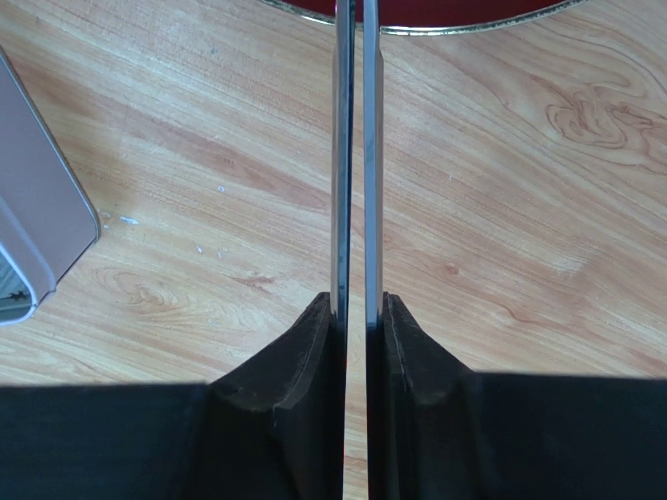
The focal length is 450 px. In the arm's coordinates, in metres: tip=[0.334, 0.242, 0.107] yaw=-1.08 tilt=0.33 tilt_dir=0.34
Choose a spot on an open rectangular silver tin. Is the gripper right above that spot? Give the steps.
Open rectangular silver tin: pixel (1, 157)
Where the gripper would land: (346, 188)
Error right in the image ≈ -0.138 m
Error up in the image ≈ 0.033 m
Image right, in the arm's axes = (cos(yaw), sin(yaw)) = (cos(-1.08), sin(-1.08)) = (0.471, -0.882)
Image up, in the arm's axes = (-sin(yaw), cos(yaw)) = (0.882, 0.471)
Move = error right * image right + error up * image up = -0.138 * (0.471, -0.882) + 0.033 * (0.882, 0.471) = (-0.036, 0.137) m
Goal = tip + move = (0.334, 0.242) + (-0.036, 0.137) = (0.298, 0.379) m
Distance to move = sqrt((-0.036)^2 + 0.137^2) = 0.142 m
Lined up (within 0.02 m)? 0.142 >= 0.02, so no
